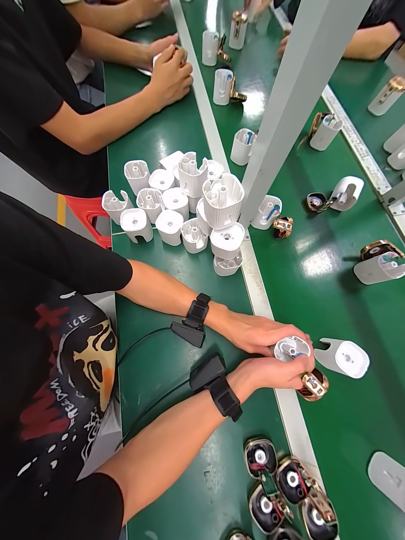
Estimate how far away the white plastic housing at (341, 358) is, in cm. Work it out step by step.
Opposite edges: (314, 349), (368, 369)
Actual size ≈ 10.9 cm
Size in the image = √((368 - 314)² + (369 - 349)²) = 58 px
Focal length ≈ 170 px
Distance from the camera = focal length · actual size / size in the image = 170 · 10.9 / 58 = 31.9 cm
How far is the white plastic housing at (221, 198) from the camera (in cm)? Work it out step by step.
Opposite edges: (223, 173), (223, 228)
Actual size ≈ 8.7 cm
Size in the image = 228 - 173 = 55 px
Distance from the camera = focal length · actual size / size in the image = 170 · 8.7 / 55 = 26.9 cm
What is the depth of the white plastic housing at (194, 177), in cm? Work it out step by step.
Opposite edges: (192, 152), (192, 197)
Actual size ≈ 9.7 cm
Size in the image = 197 - 152 = 45 px
Distance from the camera = focal length · actual size / size in the image = 170 · 9.7 / 45 = 36.6 cm
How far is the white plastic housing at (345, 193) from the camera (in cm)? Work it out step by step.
Opposite edges: (355, 176), (337, 211)
Actual size ≈ 10.1 cm
Size in the image = √((355 - 337)² + (211 - 176)²) = 39 px
Distance from the camera = focal length · actual size / size in the image = 170 · 10.1 / 39 = 44.0 cm
